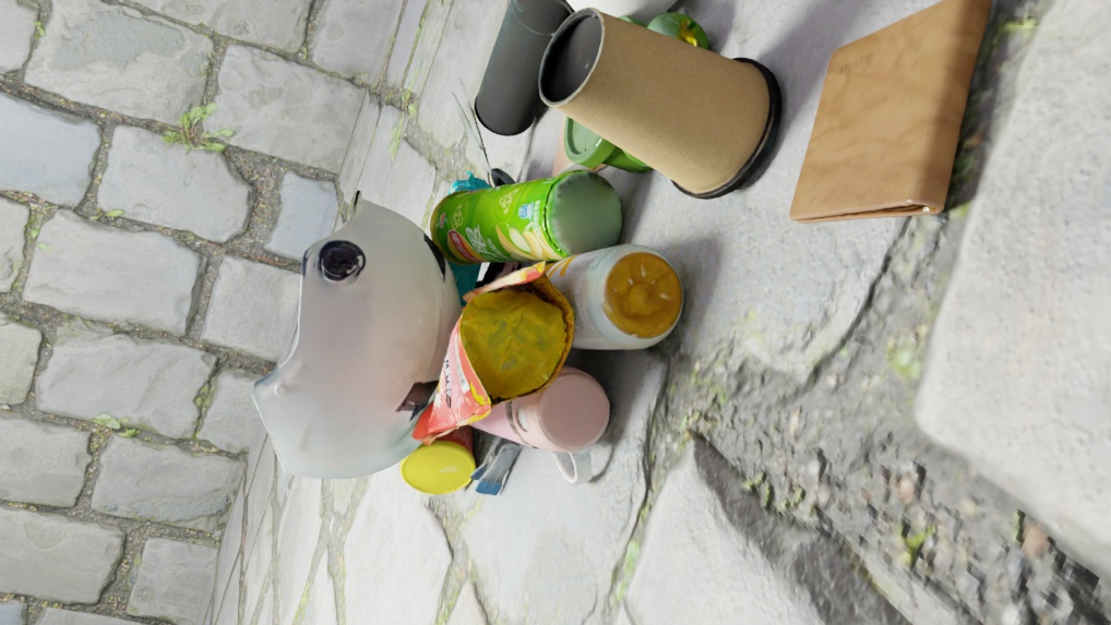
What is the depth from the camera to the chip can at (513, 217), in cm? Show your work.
Opposite edges: (431, 239), (621, 205)
True size across the view ≈ 16.4 cm
Size in the image = √((621 − 431)² + (239 − 205)²) = 193 px
Focal length ≈ 1000 px
Depth = focal length × true size ÷ size in the image = 1000 × 16.4 ÷ 193 = 85.0 cm
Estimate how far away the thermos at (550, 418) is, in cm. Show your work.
Opposite edges: (474, 423), (593, 475)
True size across the view ≈ 10.0 cm
Size in the image = √((593 − 474)² + (475 − 423)²) = 130 px
Depth = focal length × true size ÷ size in the image = 1000 × 10.0 ÷ 130 = 76.9 cm
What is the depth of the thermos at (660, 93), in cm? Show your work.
Opposite edges: (539, 70), (773, 145)
True size across the view ≈ 14.9 cm
Size in the image = √((773 − 539)² + (145 − 70)²) = 246 px
Depth = focal length × true size ÷ size in the image = 1000 × 14.9 ÷ 246 = 60.6 cm
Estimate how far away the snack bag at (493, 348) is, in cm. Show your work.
Opposite edges: (413, 431), (570, 350)
True size across the view ≈ 12.7 cm
Size in the image = √((570 − 413)² + (431 − 350)²) = 177 px
Depth = focal length × true size ÷ size in the image = 1000 × 12.7 ÷ 177 = 71.8 cm
